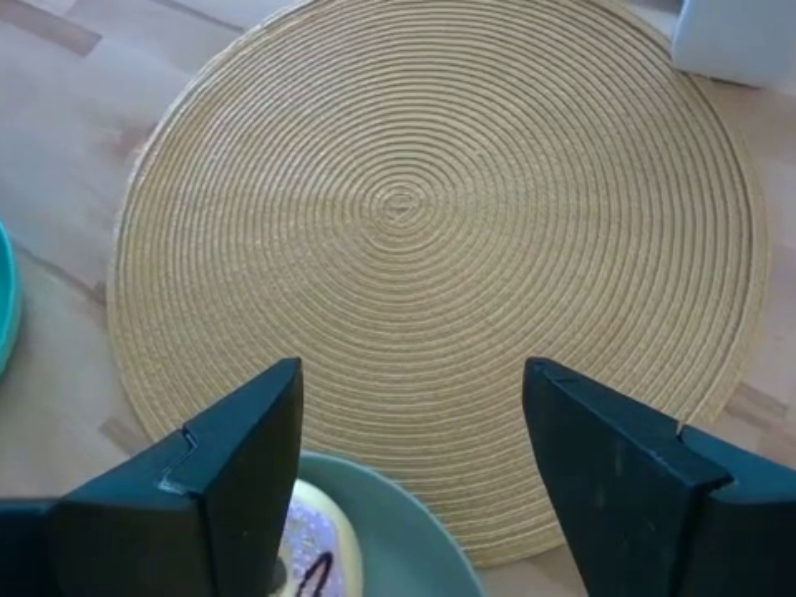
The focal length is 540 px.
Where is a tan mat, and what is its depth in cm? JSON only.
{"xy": [425, 216], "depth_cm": 29.8}
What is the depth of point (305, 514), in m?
0.228
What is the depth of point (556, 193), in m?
0.288
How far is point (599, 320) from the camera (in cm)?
26.0
